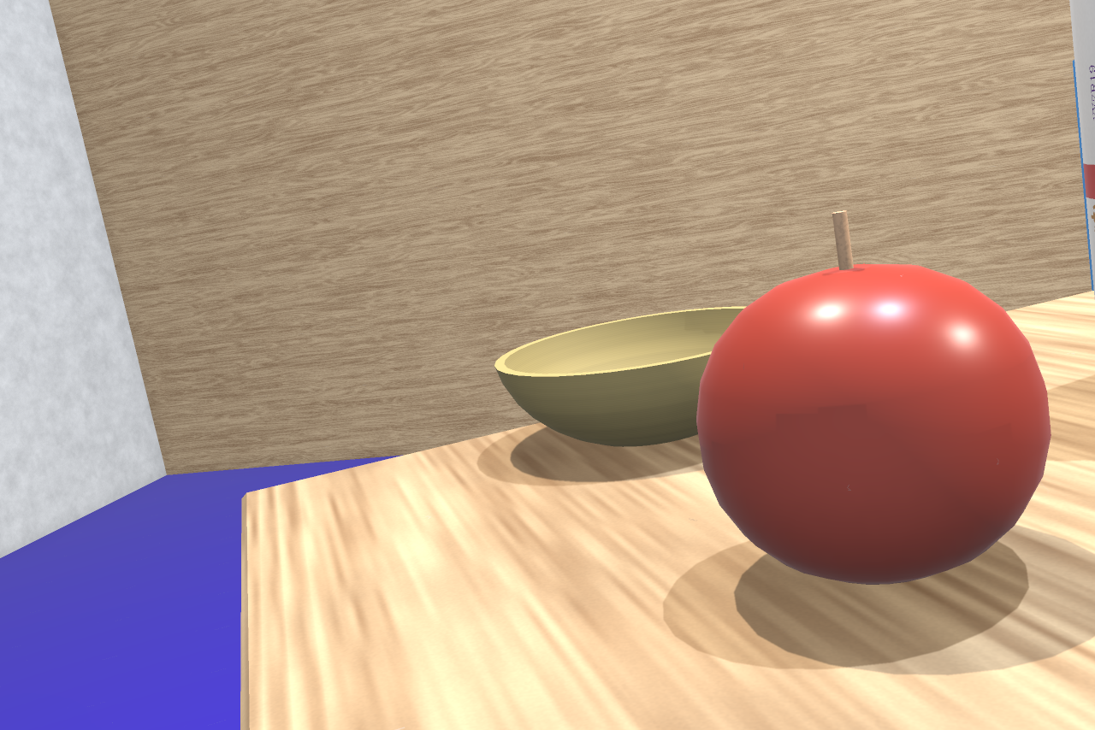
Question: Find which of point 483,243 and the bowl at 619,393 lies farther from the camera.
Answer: point 483,243

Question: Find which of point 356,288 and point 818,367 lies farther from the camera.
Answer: point 356,288

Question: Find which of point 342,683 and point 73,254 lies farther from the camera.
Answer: point 73,254

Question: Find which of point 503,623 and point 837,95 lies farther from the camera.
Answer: point 837,95

